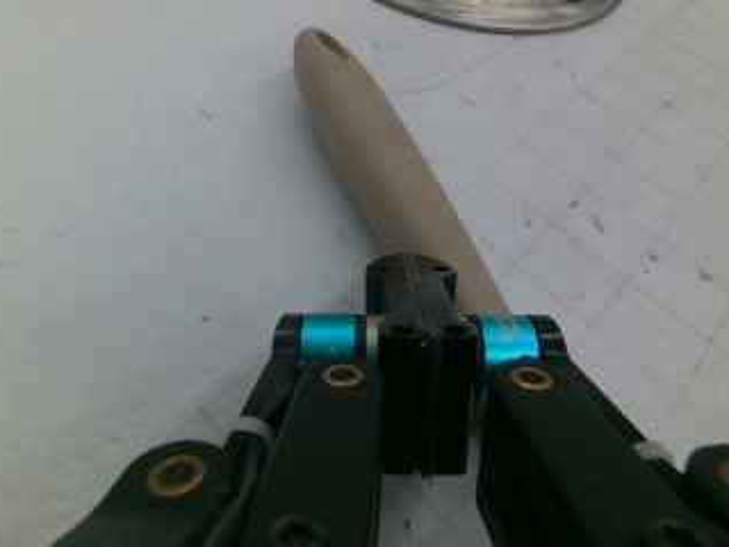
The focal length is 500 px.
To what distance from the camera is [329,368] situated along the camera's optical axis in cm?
6.9

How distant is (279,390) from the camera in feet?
0.24

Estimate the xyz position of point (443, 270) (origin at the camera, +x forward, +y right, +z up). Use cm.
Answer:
(8.9, 1.4, 0.1)

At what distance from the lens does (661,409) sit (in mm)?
112

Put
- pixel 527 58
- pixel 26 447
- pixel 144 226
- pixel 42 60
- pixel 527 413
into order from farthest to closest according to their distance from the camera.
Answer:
1. pixel 527 58
2. pixel 42 60
3. pixel 144 226
4. pixel 26 447
5. pixel 527 413

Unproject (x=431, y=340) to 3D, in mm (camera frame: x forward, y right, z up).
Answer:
(72, 10, -10)

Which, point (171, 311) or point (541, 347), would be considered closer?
point (541, 347)

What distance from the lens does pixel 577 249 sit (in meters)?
0.13

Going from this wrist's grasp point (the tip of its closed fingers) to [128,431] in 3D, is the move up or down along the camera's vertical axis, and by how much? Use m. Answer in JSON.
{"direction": "down", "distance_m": 0.024}

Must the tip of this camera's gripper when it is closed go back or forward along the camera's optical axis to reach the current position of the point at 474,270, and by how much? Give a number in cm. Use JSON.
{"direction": "back", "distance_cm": 1.7}

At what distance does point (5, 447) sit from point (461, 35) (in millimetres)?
182

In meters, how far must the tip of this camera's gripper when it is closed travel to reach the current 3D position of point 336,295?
0.01

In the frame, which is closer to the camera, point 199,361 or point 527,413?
point 527,413

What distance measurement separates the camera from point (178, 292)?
0.11 meters

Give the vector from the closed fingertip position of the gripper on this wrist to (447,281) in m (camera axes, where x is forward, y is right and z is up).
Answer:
(-0.027, 0.006, 0.006)

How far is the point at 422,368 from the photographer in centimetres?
7.3

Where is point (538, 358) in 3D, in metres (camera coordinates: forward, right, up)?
(0.077, 0.027, -0.013)

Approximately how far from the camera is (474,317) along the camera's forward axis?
0.08 meters

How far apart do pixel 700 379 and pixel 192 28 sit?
7.11 inches

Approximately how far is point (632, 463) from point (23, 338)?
11.2cm

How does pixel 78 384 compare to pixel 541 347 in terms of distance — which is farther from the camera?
pixel 78 384

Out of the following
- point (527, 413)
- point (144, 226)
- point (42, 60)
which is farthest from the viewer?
point (42, 60)

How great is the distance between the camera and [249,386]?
4.06 inches

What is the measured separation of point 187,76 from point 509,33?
0.385 ft

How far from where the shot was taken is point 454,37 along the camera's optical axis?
0.588ft

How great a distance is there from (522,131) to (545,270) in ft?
0.17

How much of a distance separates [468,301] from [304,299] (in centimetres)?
4.0
